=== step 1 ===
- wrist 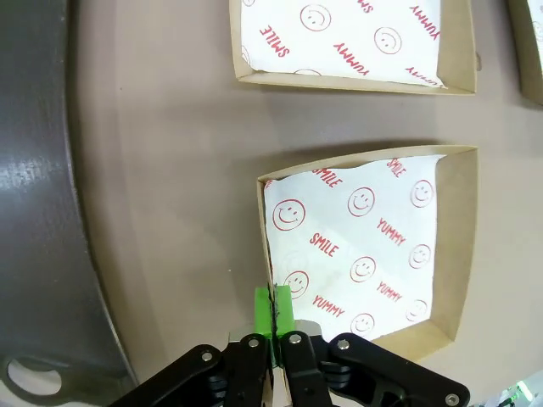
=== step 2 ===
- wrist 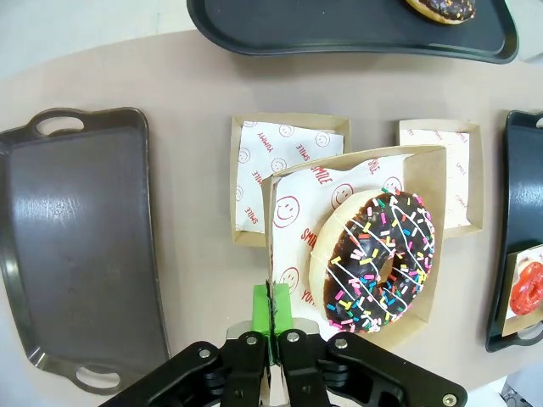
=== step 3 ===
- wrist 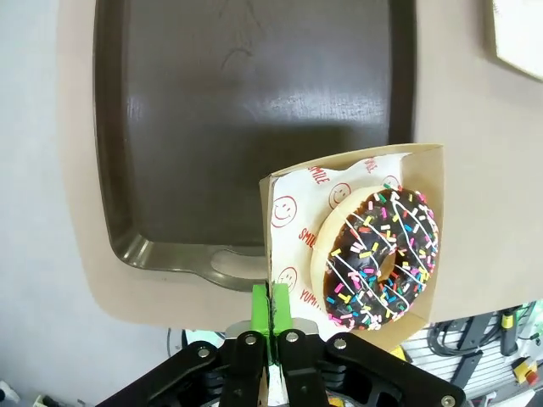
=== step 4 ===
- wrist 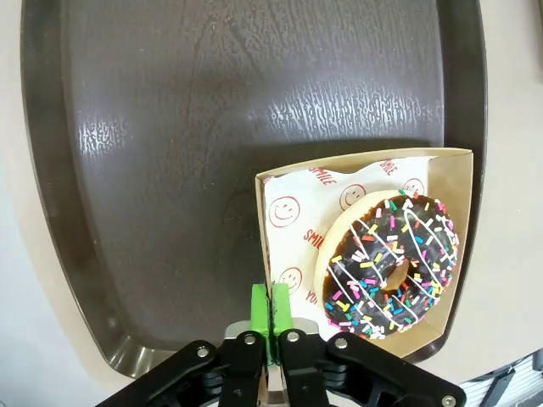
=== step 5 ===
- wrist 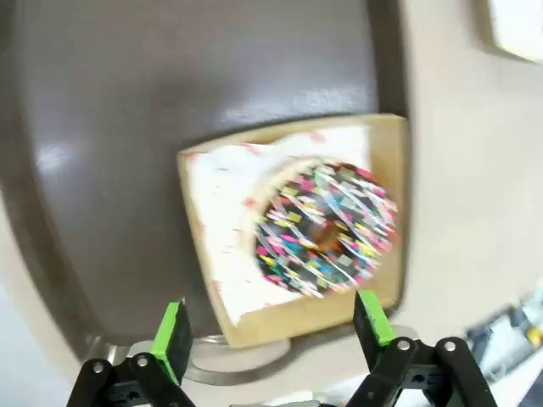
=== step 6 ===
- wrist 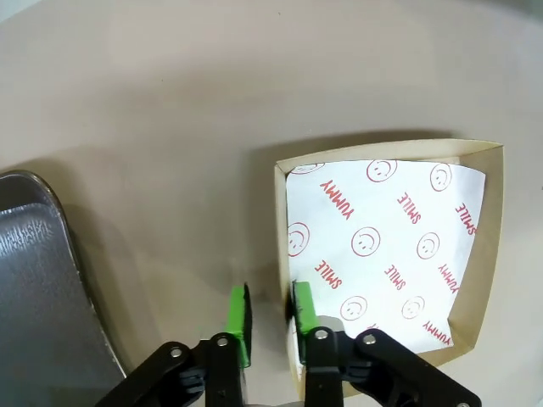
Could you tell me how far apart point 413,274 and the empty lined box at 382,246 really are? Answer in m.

Roughly 0.034 m.

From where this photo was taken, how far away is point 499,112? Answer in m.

Close to 0.165 m.

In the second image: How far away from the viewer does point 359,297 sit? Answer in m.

Depth: 0.160 m.

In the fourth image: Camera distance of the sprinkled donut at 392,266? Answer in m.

It's roughly 0.163 m from the lens.

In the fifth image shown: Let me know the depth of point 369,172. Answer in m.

Its depth is about 0.181 m.

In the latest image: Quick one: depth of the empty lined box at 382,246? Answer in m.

Roughly 0.168 m.

